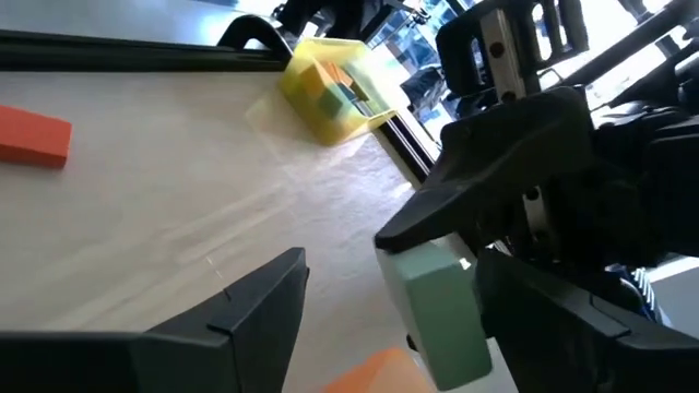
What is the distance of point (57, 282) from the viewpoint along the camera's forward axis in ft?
0.636

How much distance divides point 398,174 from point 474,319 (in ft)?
1.523

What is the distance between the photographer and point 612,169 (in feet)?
0.451

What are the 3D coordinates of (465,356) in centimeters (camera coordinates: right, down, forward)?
(2.7, 3.7, 8.3)

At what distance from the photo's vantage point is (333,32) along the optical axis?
2.435 meters

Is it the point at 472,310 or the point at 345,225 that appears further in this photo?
the point at 345,225

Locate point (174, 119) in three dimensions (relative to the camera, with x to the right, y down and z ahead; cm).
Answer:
(-15.6, -7.1, 30.8)

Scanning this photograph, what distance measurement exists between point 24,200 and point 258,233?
0.500 feet

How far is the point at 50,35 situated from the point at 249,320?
30.8cm

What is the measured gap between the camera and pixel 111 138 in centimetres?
26.0

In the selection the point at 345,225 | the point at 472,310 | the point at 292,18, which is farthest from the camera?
the point at 292,18

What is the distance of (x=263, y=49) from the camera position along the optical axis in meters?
0.444

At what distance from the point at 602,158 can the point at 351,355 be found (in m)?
0.244

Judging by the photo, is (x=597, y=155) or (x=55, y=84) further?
(x=55, y=84)

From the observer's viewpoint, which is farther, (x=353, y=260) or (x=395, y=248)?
(x=353, y=260)

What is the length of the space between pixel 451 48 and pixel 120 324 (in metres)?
0.233

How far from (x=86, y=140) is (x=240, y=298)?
9.79 inches

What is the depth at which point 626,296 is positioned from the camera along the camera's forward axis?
0.129 metres

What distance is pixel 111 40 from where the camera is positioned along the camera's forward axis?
0.286m

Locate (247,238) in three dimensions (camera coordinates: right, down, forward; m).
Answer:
(-0.088, 0.032, 0.294)

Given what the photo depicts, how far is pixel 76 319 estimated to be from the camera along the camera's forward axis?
0.627ft

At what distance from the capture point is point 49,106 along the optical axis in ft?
0.789

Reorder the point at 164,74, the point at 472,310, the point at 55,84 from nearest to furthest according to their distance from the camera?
the point at 472,310 → the point at 55,84 → the point at 164,74
